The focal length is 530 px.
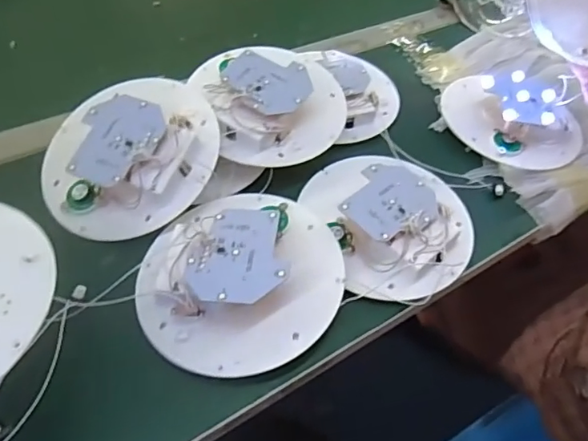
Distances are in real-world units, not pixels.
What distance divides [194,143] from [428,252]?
0.210 metres

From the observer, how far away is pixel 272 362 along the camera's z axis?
1.227 feet

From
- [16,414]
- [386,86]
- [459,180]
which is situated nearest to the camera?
[16,414]

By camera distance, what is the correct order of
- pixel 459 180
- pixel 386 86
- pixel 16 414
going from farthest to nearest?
pixel 386 86, pixel 459 180, pixel 16 414

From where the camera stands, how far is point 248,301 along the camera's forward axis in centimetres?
36.9

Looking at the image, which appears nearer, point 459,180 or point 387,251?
point 387,251

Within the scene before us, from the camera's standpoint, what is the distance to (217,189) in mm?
468

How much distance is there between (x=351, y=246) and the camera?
435 mm

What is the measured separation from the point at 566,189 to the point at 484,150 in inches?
3.35

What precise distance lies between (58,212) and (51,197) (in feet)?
0.064

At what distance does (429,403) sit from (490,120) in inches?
42.12

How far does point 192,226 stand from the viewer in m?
0.415

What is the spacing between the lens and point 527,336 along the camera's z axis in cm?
60.8

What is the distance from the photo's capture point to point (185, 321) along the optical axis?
391 mm

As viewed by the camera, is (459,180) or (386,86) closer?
(459,180)

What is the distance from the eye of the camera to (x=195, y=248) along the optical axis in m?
0.399

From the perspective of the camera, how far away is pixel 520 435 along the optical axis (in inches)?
31.00

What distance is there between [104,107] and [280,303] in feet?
0.723

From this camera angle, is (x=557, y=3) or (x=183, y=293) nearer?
(x=183, y=293)

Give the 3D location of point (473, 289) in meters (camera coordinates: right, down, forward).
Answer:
(0.226, 0.085, 0.658)

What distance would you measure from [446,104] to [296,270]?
266mm

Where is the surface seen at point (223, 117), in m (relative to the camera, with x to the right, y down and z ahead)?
(-0.061, -0.091, 0.457)

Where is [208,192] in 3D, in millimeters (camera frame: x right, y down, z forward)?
(-72, -26, 464)
